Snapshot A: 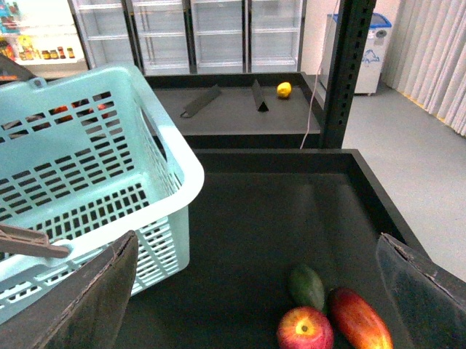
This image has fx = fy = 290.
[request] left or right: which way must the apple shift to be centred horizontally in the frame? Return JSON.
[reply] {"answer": "left"}
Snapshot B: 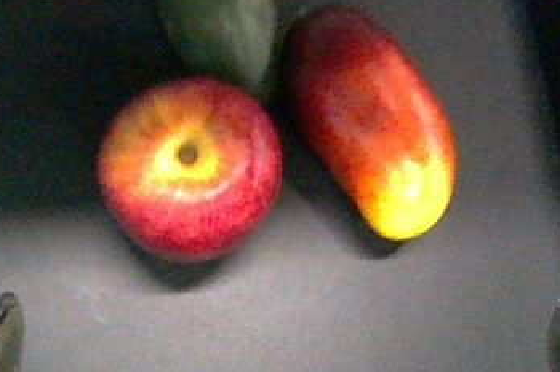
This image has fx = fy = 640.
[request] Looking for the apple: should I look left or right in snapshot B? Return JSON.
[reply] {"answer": "left"}
